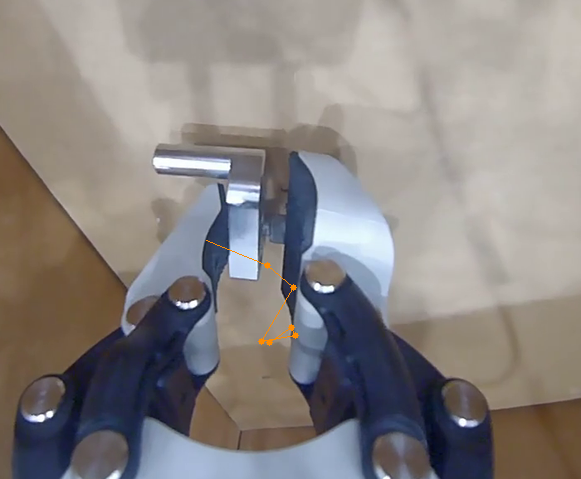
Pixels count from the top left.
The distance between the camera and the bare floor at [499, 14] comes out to 0.10 m.
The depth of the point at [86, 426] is 0.06 m.
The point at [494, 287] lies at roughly 0.16 m from the camera.
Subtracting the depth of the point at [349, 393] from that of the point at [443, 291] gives 0.09 m.
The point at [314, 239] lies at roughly 0.10 m from the camera.
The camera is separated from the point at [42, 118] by 0.13 m.
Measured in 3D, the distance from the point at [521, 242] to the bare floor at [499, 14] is 0.08 m.
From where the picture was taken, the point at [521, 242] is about 0.15 m away.
